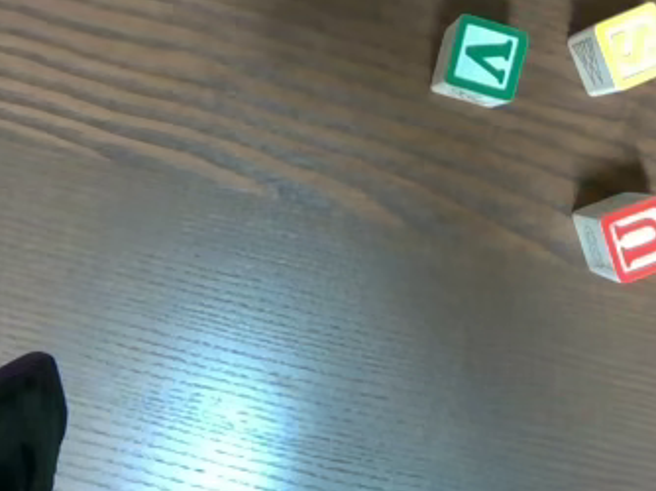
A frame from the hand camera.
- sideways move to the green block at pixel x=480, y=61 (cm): 5 to the right
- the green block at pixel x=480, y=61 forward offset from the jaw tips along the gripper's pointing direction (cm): 18
